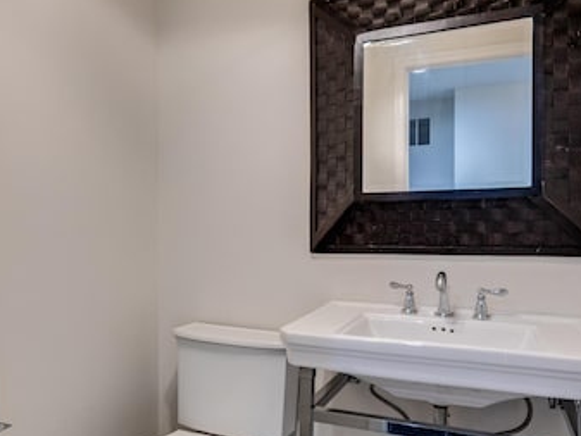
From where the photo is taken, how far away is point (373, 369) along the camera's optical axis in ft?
3.93

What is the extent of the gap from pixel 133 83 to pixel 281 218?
2.50ft

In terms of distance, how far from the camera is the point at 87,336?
1.59m

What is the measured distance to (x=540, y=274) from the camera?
149 centimetres

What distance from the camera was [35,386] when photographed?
1.39 meters

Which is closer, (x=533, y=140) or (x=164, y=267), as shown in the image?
(x=533, y=140)

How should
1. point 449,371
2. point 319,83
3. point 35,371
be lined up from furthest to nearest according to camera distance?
point 319,83
point 35,371
point 449,371

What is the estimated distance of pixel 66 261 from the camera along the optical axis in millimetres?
1527

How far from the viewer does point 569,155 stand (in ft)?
4.83

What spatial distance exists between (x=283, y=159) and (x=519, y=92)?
2.52 feet

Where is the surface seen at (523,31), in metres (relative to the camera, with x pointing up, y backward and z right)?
(0.54, -1.52, 0.67)

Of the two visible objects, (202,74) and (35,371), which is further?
(202,74)

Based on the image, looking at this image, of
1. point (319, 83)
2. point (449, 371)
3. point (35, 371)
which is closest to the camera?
point (449, 371)

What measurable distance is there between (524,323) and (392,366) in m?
0.50

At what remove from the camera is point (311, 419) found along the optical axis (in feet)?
4.49

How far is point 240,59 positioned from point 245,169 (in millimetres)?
412

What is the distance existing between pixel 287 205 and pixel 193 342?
0.58 m

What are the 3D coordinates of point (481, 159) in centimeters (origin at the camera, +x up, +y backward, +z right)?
(17, -155, 57)

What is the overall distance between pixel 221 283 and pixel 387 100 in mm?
880

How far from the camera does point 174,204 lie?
1.95 m

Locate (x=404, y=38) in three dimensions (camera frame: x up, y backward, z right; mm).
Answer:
(569, -1646, 358)

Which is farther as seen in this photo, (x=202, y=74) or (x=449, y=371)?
(x=202, y=74)

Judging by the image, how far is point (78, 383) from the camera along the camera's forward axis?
155 cm
